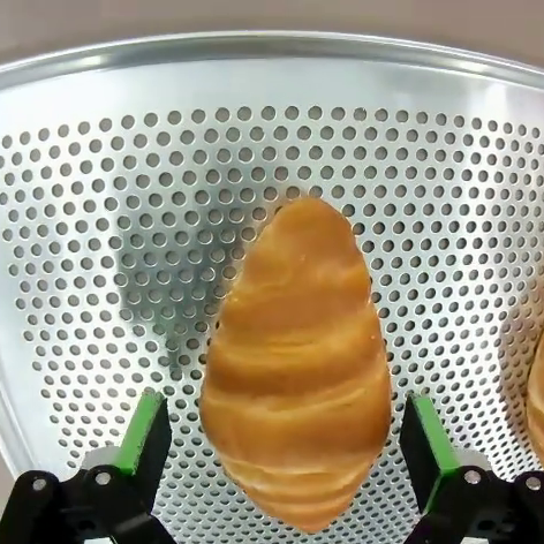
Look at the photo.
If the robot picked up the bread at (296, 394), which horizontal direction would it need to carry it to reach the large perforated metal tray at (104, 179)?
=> left
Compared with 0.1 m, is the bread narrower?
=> yes
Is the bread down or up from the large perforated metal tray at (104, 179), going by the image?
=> down
